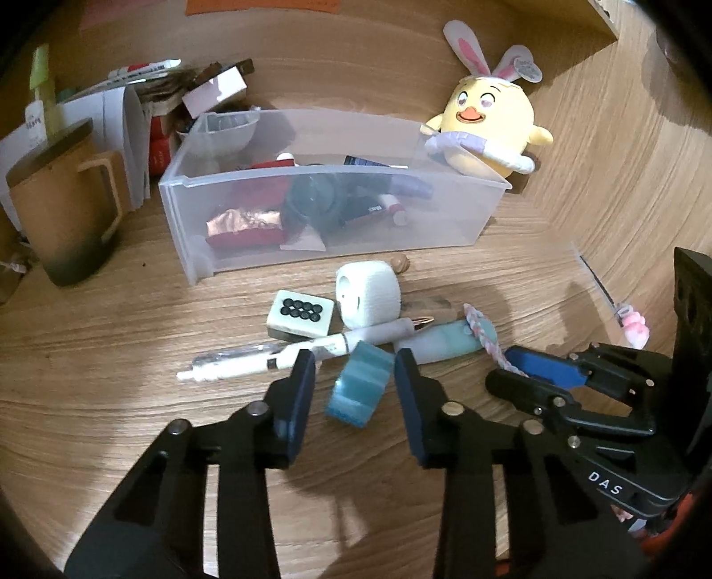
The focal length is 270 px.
The spot at pixel (441, 299) sits 6.9 inches from the camera.
In this image, the depth of the spot at pixel (381, 362) is roughly 4.5 inches.
The image puts the spot at pixel (539, 172) at a depth of 13.7 inches.
Along the camera's viewing axis, the spot at pixel (500, 454) is 2.4 inches out.
The depth of the spot at pixel (212, 483) is 3.6 inches.
The spot at pixel (464, 252) is at a depth of 9.5 inches.
Taking depth into account, the spot at pixel (441, 299) and the spot at pixel (464, 252) are 3.6 inches apart.
The spot at pixel (507, 92) lies at roughly 10.7 inches from the camera.
